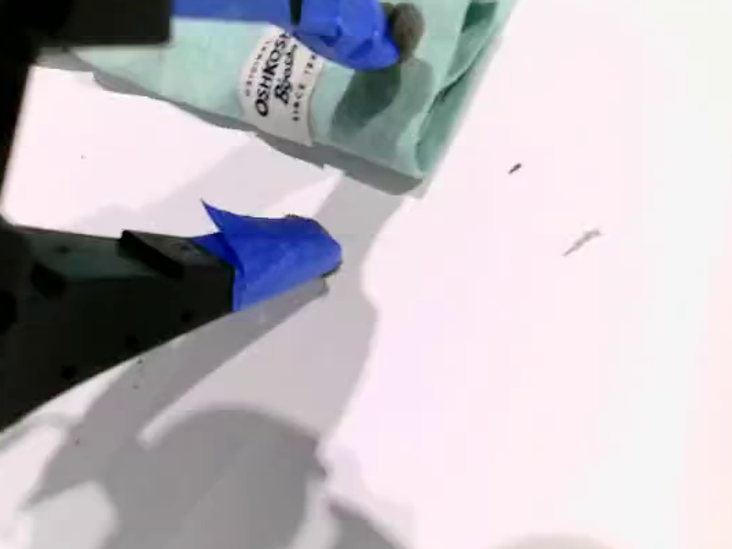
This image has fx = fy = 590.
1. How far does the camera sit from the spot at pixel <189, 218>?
roughly 6.0 in
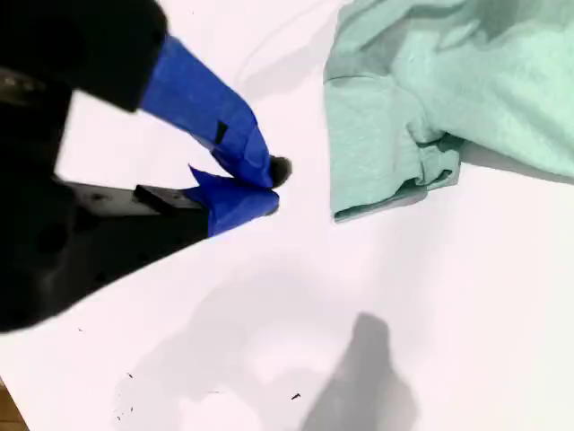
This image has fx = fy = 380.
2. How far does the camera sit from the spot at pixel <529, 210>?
roughly 5.7 in
